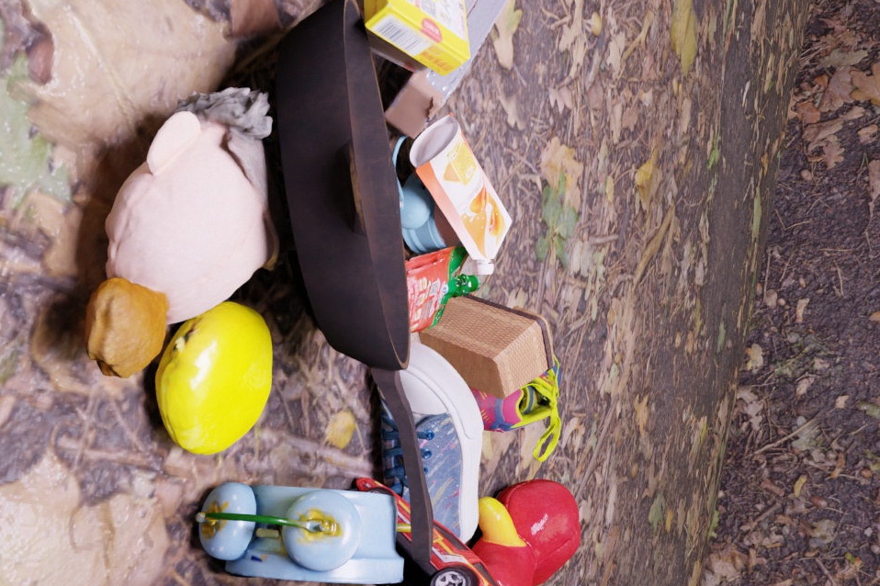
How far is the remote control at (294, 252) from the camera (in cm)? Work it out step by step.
Opposite edges: (281, 178), (317, 328)
True size across the line of sight ≈ 10.9 cm
Apparent size = sqrt((317 - 281)^2 + (328 - 178)^2) = 154 px
Focal length ≈ 840 px
Distance from the camera = focal length * true size / apparent size = 840 * 10.9 / 154 = 59.5 cm
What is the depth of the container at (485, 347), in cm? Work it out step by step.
Opposite edges: (449, 300), (535, 379)
True size across the line of sight ≈ 10.5 cm
Apparent size = sqrt((535 - 449)^2 + (379 - 300)^2) = 117 px
Distance from the camera = focal length * true size / apparent size = 840 * 10.5 / 117 = 75.4 cm
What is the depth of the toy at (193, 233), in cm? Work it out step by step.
Opposite edges: (266, 94), (92, 359)
True size across the line of sight ≈ 16.8 cm
Apparent size = sqrt((266 - 92)^2 + (359 - 94)^2) = 317 px
Distance from the camera = focal length * true size / apparent size = 840 * 16.8 / 317 = 44.5 cm
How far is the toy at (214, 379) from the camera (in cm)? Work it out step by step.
Opposite edges: (214, 306), (214, 454)
True size across the line of sight ≈ 8.9 cm
Apparent size = 454 - 306 = 148 px
Distance from the camera = focal length * true size / apparent size = 840 * 8.9 / 148 = 50.5 cm
